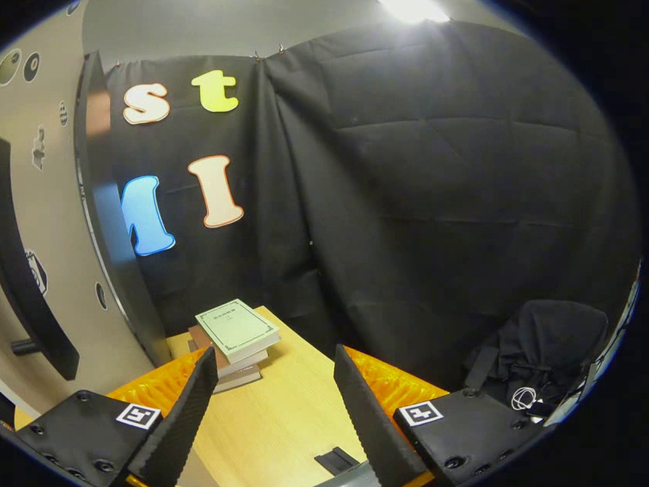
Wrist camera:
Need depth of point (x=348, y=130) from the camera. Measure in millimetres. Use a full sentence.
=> Relative to the camera, point (x=348, y=130) sits at a depth of 786 millimetres.
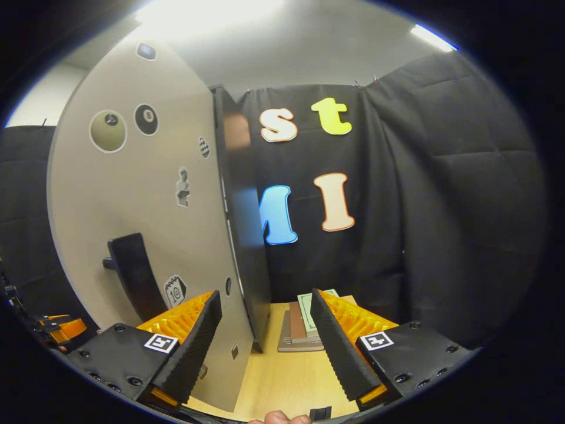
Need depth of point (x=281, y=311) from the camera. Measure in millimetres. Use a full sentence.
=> Relative to the camera, point (x=281, y=311) sits at a depth of 710 millimetres.
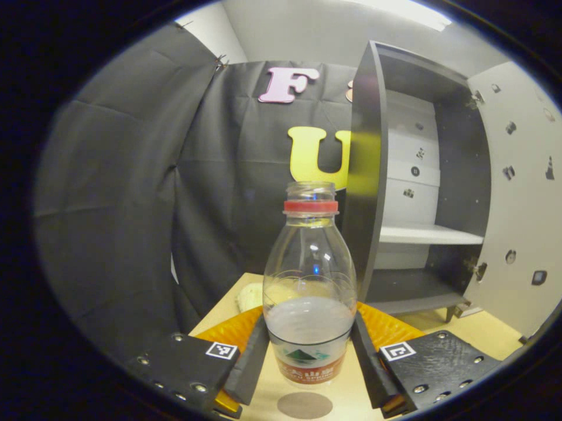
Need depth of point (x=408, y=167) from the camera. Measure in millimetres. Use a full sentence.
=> Relative to the camera, point (x=408, y=167) sits at a depth of 546 millimetres.
